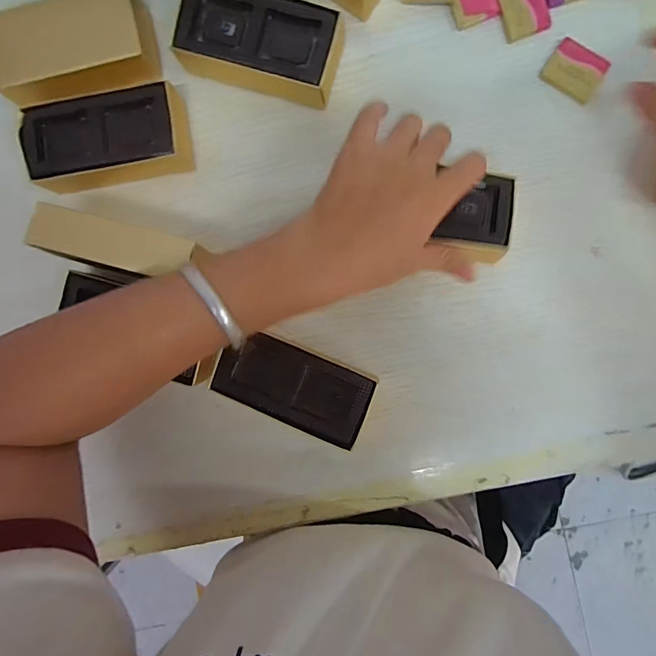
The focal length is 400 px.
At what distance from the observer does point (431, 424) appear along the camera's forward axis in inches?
12.25

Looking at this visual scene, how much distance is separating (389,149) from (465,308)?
5.29 inches

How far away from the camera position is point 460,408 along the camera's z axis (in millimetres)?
308

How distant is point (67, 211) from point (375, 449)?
286 millimetres

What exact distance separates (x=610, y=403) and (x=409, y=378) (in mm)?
153

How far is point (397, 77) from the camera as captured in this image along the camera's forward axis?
311 millimetres

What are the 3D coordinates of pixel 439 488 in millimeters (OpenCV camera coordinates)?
(88, 126, 307)

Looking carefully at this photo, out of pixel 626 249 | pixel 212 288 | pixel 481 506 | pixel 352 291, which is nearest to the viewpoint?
pixel 212 288

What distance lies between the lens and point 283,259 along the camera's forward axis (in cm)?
21.7

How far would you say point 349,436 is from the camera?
283mm

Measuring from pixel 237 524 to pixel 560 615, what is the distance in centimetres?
107.8

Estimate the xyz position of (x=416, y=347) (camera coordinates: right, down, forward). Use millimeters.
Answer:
(71, 15, 313)

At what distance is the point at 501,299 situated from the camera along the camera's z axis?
300 millimetres

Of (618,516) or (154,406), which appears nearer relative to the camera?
(154,406)

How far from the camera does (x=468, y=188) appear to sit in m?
0.238

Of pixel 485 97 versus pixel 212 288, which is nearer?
pixel 212 288

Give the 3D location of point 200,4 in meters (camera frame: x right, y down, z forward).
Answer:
(-0.090, -0.229, 0.296)

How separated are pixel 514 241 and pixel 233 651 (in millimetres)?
310

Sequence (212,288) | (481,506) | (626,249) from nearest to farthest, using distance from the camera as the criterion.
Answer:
(212,288)
(626,249)
(481,506)

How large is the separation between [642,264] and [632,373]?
0.081m

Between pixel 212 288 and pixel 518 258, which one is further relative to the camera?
pixel 518 258

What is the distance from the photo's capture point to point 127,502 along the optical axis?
335 millimetres

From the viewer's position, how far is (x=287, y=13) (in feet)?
0.948
